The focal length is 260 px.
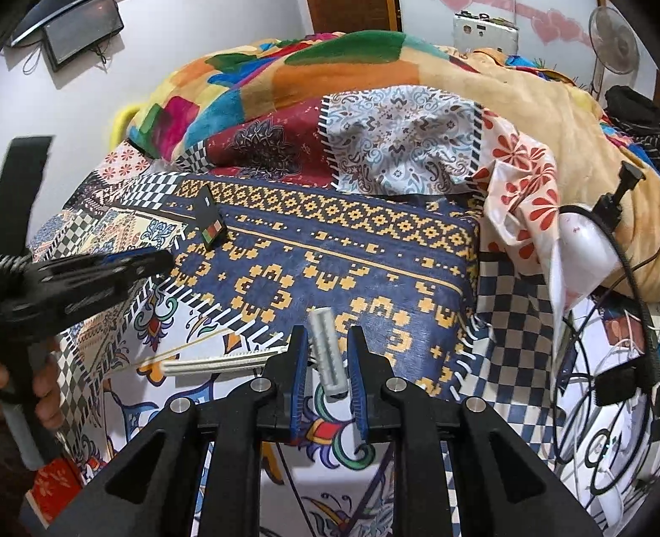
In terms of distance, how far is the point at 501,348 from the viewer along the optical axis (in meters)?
0.168

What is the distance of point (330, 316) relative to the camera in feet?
0.445

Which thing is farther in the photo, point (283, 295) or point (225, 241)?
point (225, 241)

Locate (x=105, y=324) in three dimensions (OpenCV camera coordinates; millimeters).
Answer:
(-204, 50, 168)

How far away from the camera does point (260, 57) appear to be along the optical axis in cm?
53.0

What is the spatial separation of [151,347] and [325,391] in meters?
0.129

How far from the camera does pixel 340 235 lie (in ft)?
0.573

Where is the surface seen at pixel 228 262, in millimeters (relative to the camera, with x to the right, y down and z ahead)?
(-73, -4, 178)

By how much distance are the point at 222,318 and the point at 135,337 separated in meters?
0.085

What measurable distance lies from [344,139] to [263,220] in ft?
0.403

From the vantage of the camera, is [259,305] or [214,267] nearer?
[259,305]

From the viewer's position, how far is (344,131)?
234mm

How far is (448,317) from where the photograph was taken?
0.432ft

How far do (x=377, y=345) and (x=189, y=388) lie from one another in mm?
114

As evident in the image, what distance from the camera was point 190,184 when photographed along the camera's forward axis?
25.2cm

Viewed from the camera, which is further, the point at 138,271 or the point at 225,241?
the point at 225,241

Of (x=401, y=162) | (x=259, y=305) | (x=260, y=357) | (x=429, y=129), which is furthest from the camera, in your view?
(x=401, y=162)

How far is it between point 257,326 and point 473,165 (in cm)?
21.5

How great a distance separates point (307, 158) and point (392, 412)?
0.274 meters

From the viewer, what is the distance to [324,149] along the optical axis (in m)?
0.259

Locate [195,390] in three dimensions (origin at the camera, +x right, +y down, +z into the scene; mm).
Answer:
(-80, 73, 129)

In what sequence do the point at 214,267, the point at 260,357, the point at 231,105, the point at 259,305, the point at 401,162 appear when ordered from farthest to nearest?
the point at 231,105
the point at 401,162
the point at 214,267
the point at 259,305
the point at 260,357

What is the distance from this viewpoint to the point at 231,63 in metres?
0.497
